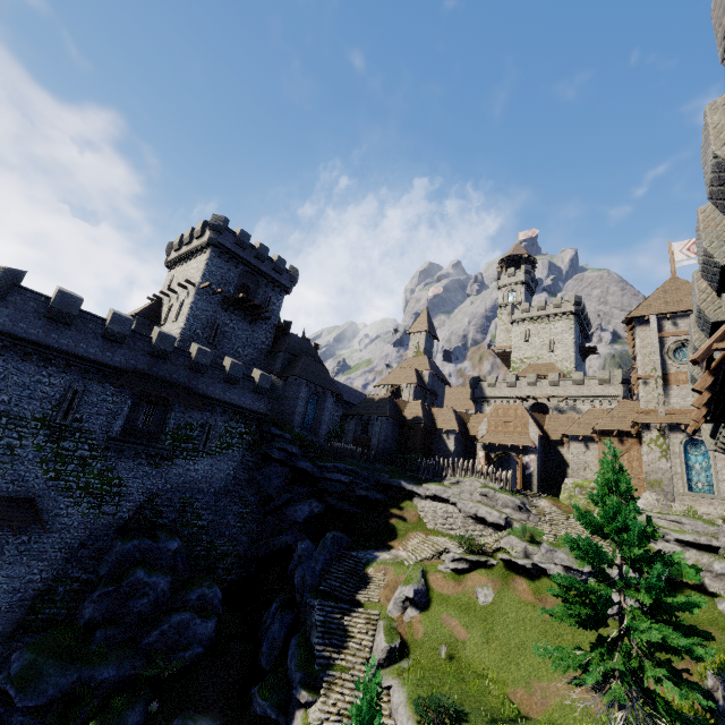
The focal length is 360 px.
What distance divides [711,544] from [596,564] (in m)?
16.3

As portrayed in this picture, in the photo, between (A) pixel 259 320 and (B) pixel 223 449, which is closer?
(B) pixel 223 449

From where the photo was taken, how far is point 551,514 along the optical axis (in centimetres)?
3023

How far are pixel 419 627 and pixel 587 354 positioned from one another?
2215 inches

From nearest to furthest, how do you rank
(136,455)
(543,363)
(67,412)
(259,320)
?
(67,412) → (136,455) → (259,320) → (543,363)

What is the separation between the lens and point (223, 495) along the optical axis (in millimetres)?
29844

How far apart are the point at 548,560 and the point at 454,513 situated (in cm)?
1039

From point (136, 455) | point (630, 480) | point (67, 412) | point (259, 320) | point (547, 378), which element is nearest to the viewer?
point (630, 480)

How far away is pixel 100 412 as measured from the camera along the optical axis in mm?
23719

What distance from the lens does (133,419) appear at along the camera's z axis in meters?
25.5

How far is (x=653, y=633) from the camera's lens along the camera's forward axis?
10031 millimetres

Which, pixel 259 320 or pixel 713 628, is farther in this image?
pixel 259 320

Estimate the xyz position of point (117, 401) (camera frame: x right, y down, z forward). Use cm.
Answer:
(-1659, 264, 2452)

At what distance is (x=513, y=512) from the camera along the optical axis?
3003cm

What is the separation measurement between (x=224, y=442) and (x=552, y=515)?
1095 inches

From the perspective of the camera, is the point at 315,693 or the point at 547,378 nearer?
the point at 315,693

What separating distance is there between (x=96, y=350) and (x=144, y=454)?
779 cm

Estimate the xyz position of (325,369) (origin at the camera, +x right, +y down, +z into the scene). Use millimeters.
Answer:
(-4224, 845, 41594)

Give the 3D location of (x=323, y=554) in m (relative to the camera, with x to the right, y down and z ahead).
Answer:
(-2.98, 14.64, 27.64)

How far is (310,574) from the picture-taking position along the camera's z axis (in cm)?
2592

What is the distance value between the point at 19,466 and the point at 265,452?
1621 cm

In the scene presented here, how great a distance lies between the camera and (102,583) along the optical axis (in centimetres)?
2141

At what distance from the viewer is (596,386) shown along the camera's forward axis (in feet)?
161
